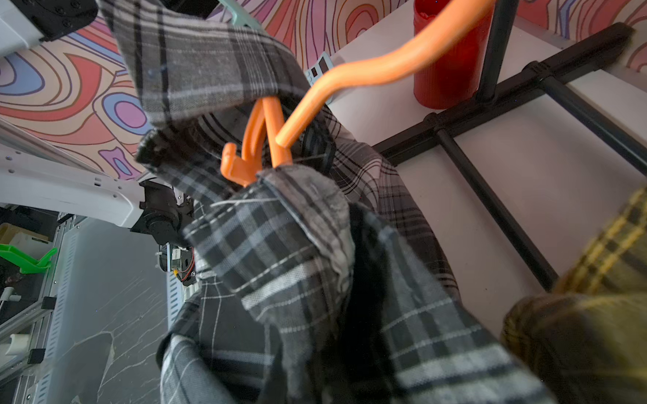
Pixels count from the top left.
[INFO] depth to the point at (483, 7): 2.3 in
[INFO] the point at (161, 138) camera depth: 4.1 in
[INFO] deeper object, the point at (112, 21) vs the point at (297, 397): the point at (112, 21)
